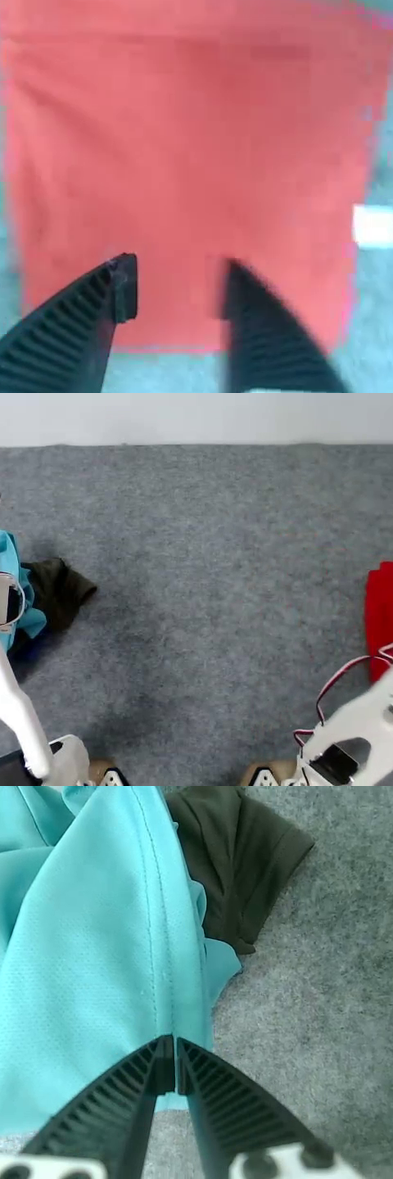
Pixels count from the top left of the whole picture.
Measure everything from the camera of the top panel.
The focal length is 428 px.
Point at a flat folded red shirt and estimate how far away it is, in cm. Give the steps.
Location: (178, 130)
Opposite edges: (2, 160), (372, 160)
Apparent size = 372 - 2 = 370 px
Real size ≈ 17.0 cm
Depth = focal length * real size / apparent size = 428 * 17.0 / 370 = 19.7 cm
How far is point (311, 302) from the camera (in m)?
0.225
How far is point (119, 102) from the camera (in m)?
0.184
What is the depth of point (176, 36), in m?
0.178
